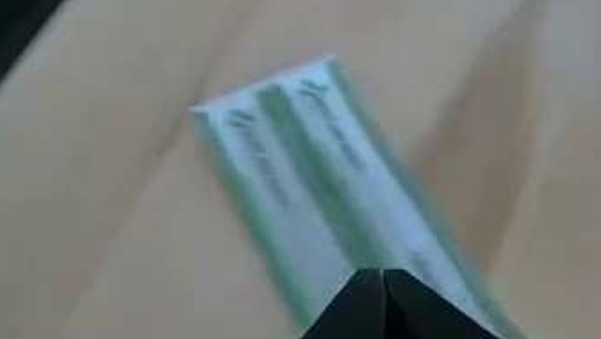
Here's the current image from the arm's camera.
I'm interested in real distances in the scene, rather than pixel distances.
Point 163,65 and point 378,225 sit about 7.2 cm from each other.
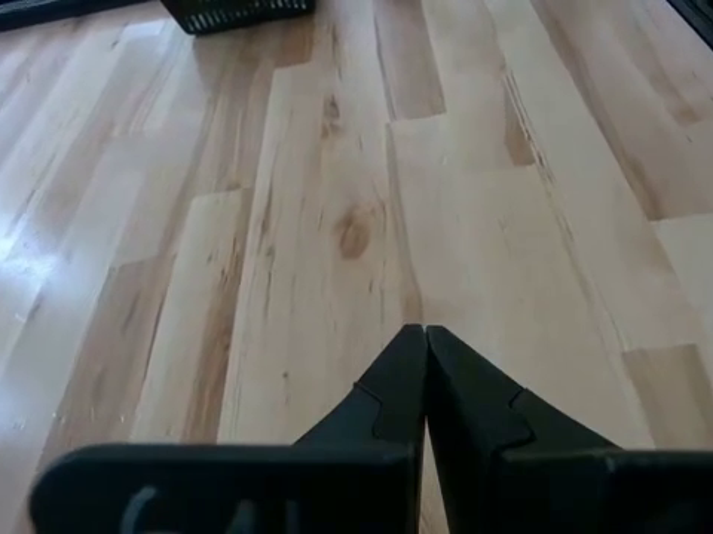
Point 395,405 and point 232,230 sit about 25.3 cm from each other.
